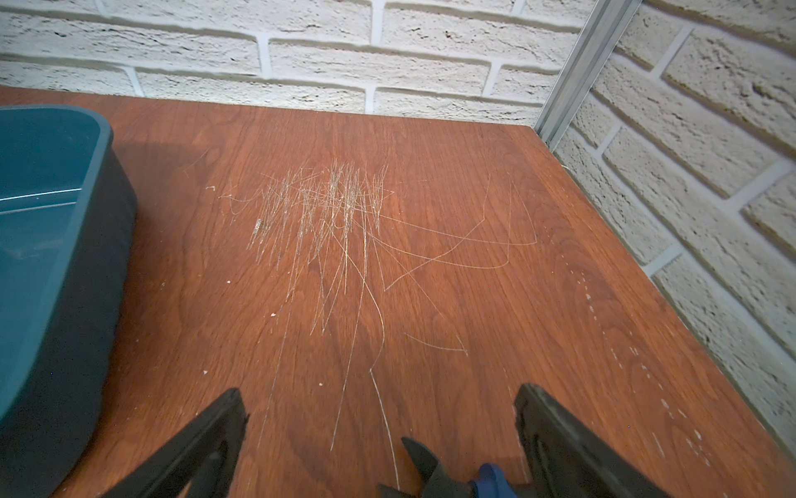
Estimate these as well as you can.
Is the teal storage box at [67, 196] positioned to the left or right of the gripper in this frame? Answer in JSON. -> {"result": "left"}
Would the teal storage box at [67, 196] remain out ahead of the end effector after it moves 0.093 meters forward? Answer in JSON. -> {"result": true}
